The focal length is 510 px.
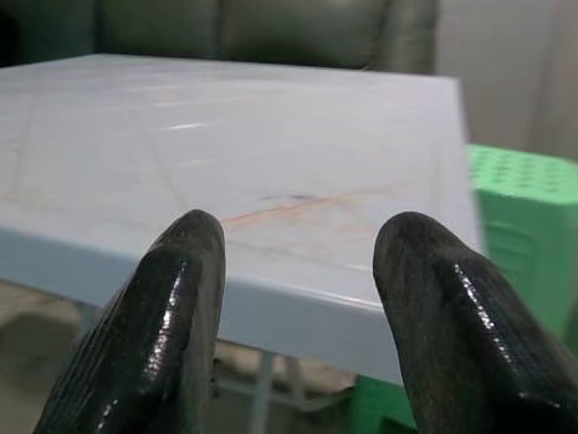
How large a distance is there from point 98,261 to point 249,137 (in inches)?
10.66

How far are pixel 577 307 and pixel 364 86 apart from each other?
0.606 m

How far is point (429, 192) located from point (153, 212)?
0.216 m

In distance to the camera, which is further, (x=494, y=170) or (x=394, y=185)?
(x=494, y=170)

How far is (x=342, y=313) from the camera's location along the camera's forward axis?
25.0cm

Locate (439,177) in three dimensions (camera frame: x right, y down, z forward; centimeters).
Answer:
(12.9, -3.4, 44.1)

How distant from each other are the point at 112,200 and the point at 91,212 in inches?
0.81

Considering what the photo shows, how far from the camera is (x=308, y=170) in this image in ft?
1.433

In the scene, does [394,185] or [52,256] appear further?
[394,185]

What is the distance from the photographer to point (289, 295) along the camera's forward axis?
25.9cm

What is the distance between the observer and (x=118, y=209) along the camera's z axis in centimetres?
34.0

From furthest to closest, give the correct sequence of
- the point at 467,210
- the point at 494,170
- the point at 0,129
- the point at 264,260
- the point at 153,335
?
1. the point at 494,170
2. the point at 0,129
3. the point at 467,210
4. the point at 264,260
5. the point at 153,335

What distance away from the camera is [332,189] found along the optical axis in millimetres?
399

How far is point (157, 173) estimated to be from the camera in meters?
0.411

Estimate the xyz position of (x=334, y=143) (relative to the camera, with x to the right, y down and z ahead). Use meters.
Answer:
(0.047, -0.076, 0.523)

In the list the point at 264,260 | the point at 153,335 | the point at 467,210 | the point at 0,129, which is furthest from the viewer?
the point at 0,129

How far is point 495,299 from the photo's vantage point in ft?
0.225

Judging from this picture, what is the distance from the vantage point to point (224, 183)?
0.400 meters

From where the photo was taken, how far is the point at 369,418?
1004 mm

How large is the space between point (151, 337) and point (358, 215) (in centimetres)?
30.2

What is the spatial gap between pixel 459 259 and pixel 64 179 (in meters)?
0.372

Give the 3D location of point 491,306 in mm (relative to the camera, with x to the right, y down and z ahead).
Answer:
(26, 12, 67)
